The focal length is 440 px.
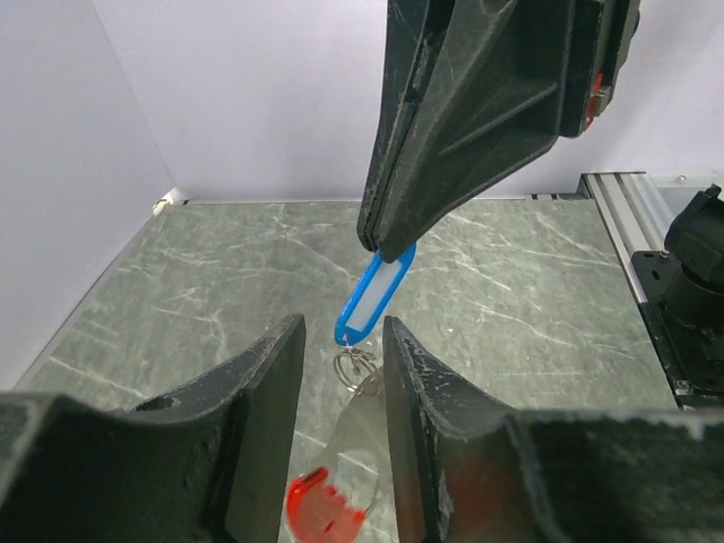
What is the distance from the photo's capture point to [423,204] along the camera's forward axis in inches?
5.66

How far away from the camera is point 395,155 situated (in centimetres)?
13.8

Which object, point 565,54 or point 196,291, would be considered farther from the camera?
point 196,291

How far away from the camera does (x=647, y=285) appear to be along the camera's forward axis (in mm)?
516

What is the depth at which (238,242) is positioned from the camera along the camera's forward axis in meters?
0.68

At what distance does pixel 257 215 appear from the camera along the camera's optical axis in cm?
72.1

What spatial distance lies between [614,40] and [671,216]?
1.910ft

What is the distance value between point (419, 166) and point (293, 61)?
586mm

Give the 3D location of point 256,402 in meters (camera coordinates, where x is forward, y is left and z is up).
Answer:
(0.078, 0.019, -0.023)

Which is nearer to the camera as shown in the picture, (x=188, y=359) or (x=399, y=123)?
(x=399, y=123)

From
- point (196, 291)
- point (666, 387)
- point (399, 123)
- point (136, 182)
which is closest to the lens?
point (399, 123)

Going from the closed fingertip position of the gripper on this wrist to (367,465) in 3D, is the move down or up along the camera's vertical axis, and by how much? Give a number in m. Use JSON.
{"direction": "down", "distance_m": 0.157}

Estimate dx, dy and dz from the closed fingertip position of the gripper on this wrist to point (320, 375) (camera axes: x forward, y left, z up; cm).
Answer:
(33.6, 4.5, -9.1)

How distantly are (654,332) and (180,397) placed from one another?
1.726ft

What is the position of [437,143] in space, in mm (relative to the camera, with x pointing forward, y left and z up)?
(132, -23, 39)

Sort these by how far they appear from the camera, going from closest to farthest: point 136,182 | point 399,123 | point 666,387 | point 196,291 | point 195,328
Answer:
point 399,123
point 666,387
point 195,328
point 196,291
point 136,182

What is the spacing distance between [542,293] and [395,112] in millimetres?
455

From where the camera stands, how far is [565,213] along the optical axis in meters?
0.64

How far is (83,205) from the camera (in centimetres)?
63.2

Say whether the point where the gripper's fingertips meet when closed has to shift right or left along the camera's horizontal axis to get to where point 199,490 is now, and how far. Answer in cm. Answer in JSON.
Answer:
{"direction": "left", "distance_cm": 2.2}

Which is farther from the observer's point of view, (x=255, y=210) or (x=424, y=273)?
(x=255, y=210)

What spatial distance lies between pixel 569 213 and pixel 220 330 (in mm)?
509

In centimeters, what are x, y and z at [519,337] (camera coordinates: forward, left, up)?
(49.0, -17.6, -7.0)

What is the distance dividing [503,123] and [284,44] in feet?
1.85

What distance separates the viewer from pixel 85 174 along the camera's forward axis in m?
0.63

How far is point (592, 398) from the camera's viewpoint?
429mm

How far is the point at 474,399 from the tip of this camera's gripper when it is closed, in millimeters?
69
